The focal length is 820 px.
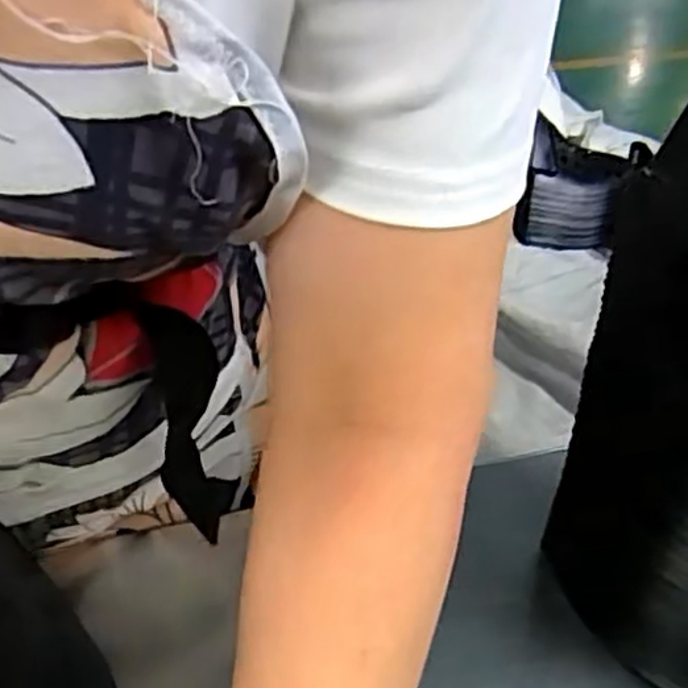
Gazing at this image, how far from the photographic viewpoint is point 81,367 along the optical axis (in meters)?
0.316

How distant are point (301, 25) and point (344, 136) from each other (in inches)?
1.08

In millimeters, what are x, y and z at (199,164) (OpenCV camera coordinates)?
(-33, -41, 197)

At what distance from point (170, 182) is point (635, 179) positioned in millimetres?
238

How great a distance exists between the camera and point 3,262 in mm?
214

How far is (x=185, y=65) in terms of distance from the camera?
7.09 inches

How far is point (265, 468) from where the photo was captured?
26.9 centimetres

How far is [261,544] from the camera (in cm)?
26.0

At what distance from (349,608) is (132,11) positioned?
16.1cm

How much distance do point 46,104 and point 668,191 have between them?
260 millimetres

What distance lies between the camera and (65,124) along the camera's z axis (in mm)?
187

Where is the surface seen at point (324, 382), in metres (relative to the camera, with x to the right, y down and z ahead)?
(-0.005, 0.012, 0.248)

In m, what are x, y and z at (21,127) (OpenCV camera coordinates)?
(-0.069, -0.046, 0.186)

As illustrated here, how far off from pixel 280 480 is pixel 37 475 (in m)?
0.152

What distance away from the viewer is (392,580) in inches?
9.28

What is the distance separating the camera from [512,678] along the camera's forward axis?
17.10 inches

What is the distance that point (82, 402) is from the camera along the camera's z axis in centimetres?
32.7

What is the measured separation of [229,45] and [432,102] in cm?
5.2
